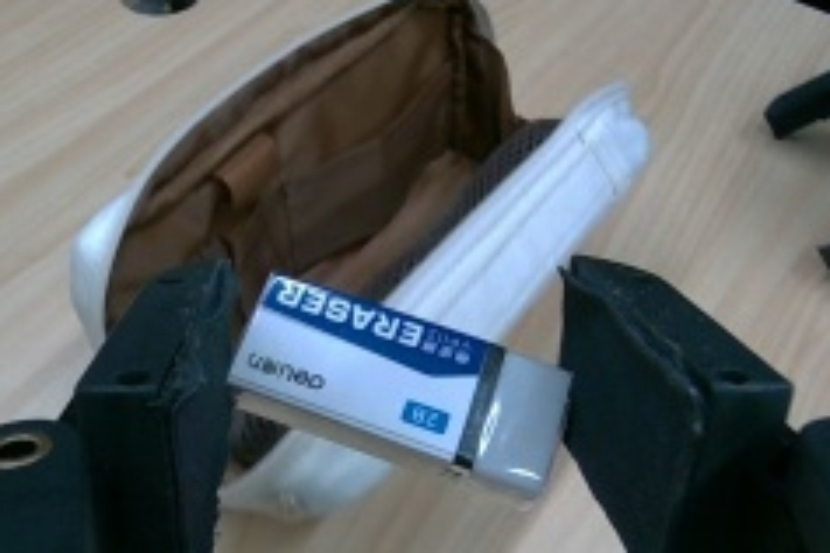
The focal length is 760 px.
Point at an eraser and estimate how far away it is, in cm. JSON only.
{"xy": [393, 383], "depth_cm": 9.0}
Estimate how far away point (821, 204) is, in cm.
37.8
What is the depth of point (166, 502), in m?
0.077
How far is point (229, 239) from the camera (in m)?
0.263
